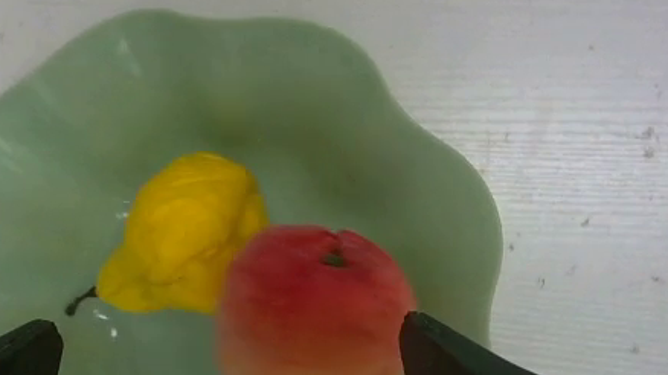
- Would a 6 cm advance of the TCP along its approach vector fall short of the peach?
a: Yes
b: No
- b
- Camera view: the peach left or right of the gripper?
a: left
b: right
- b
